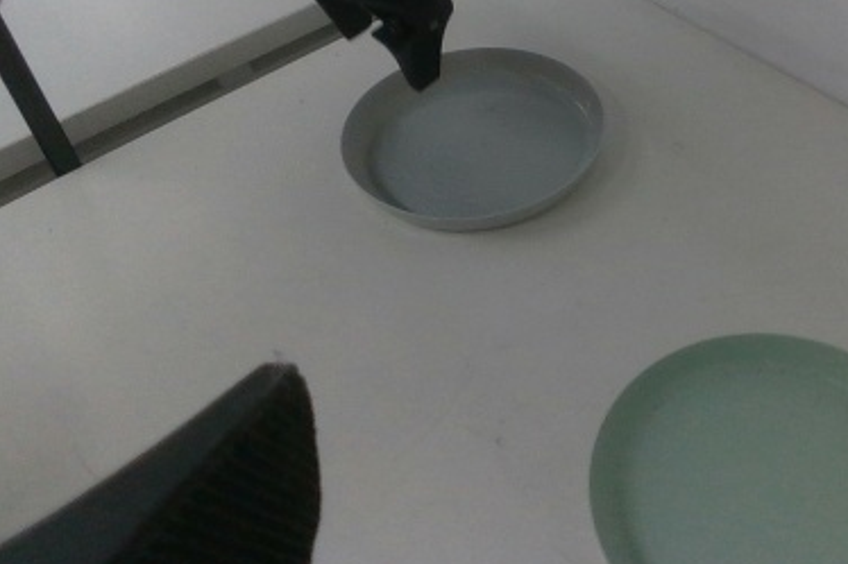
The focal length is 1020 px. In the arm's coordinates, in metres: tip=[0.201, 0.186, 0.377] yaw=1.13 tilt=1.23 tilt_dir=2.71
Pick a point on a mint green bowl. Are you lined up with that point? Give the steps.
Mint green bowl: at (783, 440)
Where the gripper would land if lowered vertically: below the image
Offset right in the image: about 0.090 m
Offset up in the image: about 0.249 m
Image right, in the arm's axes = (cos(yaw), sin(yaw)) = (cos(1.13), sin(1.13)) = (0.427, 0.904)
Image up, in the arm's axes = (-sin(yaw), cos(yaw)) = (-0.904, 0.427)
Move = offset right * image right + offset up * image up = 0.090 * (0.427, 0.904) + 0.249 * (-0.904, 0.427) = (-0.187, 0.188) m
Target = tip + move = (0.201, 0.186) + (-0.187, 0.188) = (0.014, 0.374) m
Length of the move = sqrt((-0.187)^2 + 0.188^2) = 0.265 m
Lined up (within 0.02 m)? 0.265 >= 0.02, so no
